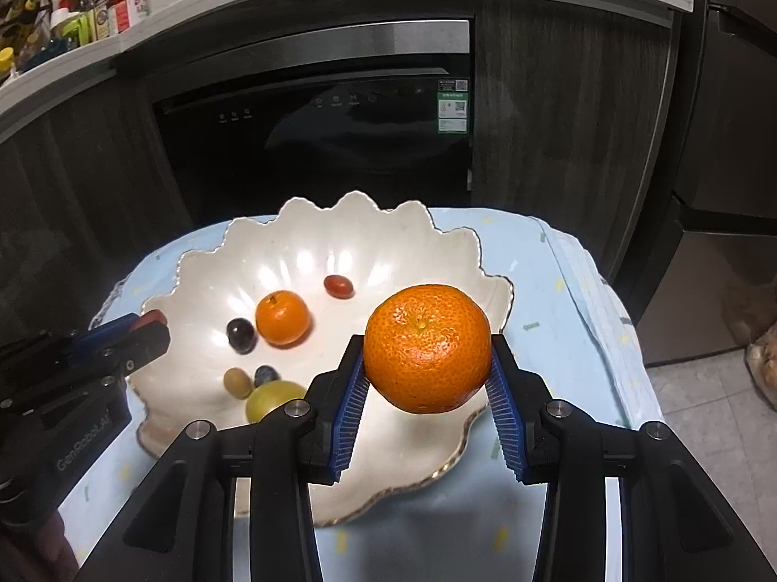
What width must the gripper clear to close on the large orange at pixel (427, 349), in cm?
My estimate is 4.0 centimeters.
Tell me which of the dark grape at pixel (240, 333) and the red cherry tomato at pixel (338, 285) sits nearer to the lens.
The dark grape.
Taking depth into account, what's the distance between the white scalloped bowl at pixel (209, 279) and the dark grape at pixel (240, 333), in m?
I'd say 0.067 meters.
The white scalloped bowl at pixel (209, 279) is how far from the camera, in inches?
10.6 inches or so.
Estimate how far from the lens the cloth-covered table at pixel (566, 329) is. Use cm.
It's about 26.5 centimeters away.
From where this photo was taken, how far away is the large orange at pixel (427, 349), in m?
Looks like 0.094 meters.
